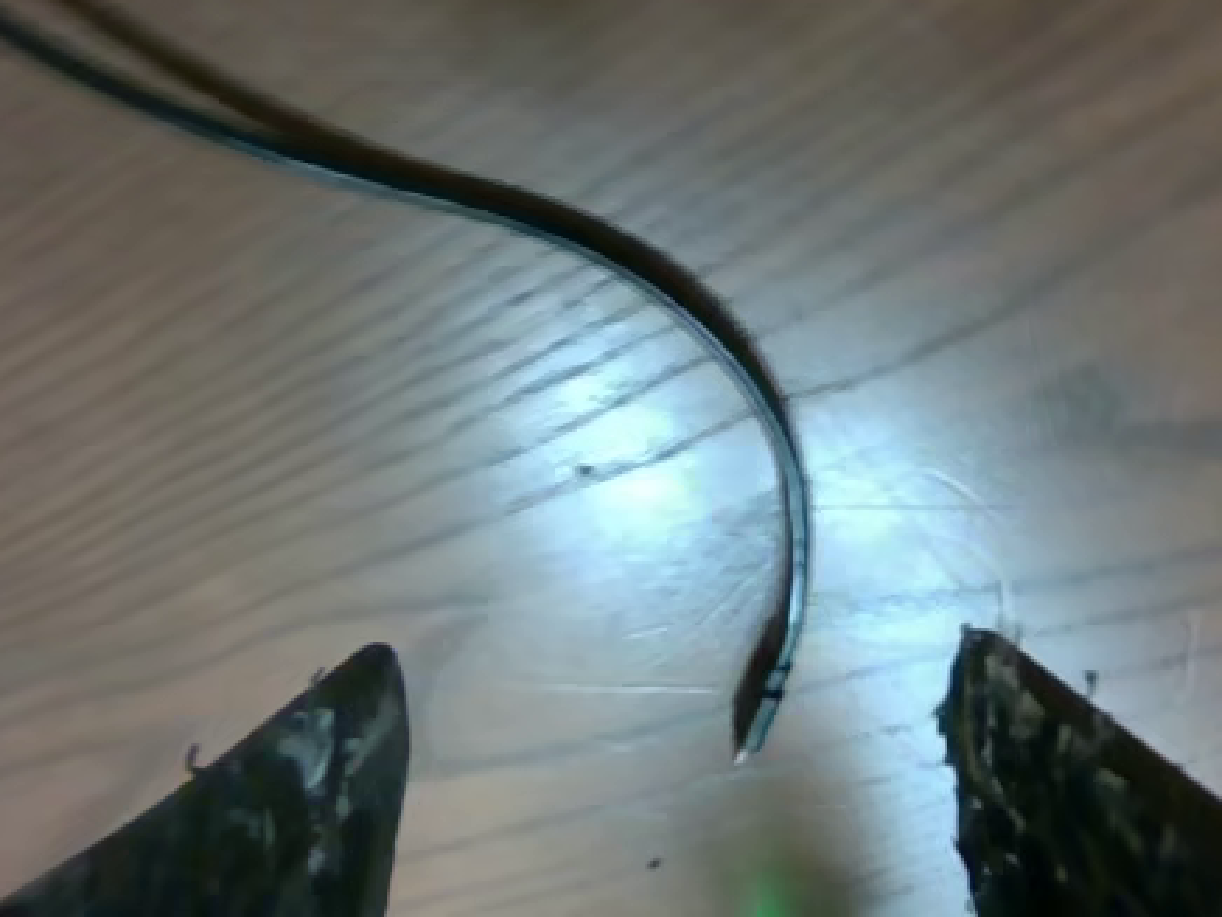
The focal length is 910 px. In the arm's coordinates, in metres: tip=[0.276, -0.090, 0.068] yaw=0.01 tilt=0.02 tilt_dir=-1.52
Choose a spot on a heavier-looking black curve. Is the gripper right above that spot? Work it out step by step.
Heavier-looking black curve: pixel (309, 147)
Spot straight below the gripper: (660, 402)
Gap right in the image ≈ -0.057 m
Gap up in the image ≈ 0.047 m
Image right, in the arm's axes = (cos(yaw), sin(yaw)) = (cos(0.01), sin(0.01)) = (1.000, 0.010)
Image up, in the arm's axes = (-sin(yaw), cos(yaw)) = (-0.010, 1.000)
Move = gap right * image right + gap up * image up = -0.057 * (1.000, 0.010) + 0.047 * (-0.010, 1.000) = (-0.057, 0.046) m
Target = tip + move = (0.276, -0.090) + (-0.057, 0.046) = (0.219, -0.044) m
Distance to move = sqrt((-0.057)^2 + 0.046^2) = 0.073 m
Lined up (within 0.02 m)? 0.073 >= 0.02, so no
